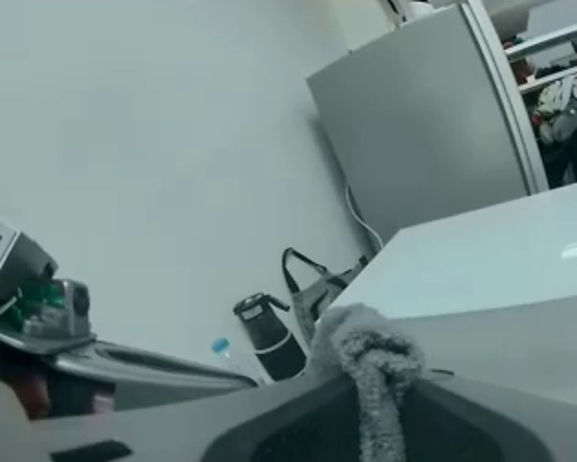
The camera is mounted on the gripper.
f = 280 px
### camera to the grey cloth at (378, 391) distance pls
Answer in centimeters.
8.6

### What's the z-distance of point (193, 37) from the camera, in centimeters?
69.0

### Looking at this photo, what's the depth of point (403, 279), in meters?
0.315

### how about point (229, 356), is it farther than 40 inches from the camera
no

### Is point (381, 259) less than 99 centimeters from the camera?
yes

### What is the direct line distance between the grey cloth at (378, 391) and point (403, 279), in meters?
0.254

